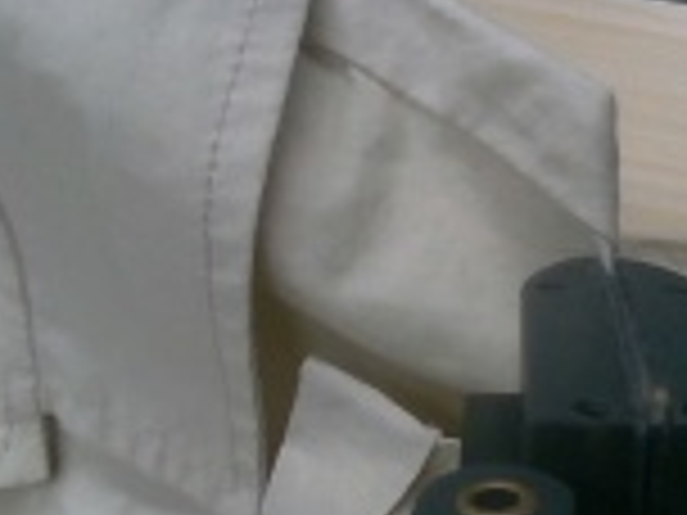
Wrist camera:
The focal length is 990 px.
Pixel (549, 390) to pixel (422, 151), how far, in cm? Answer: about 4.4cm
Which is farther out, pixel (183, 223) or pixel (20, 228)? Answer: pixel (20, 228)
Which is further off, pixel (594, 458) or pixel (422, 151)? Answer: pixel (422, 151)
Depth estimate for pixel (644, 449), please. [cm] Answer: about 7.3cm
Is pixel (47, 110) or is pixel (549, 390) the farther one from the camera? Answer: pixel (47, 110)
Checking: how far is pixel (594, 458) from pixel (20, 228), in cm? Answer: about 9.0cm
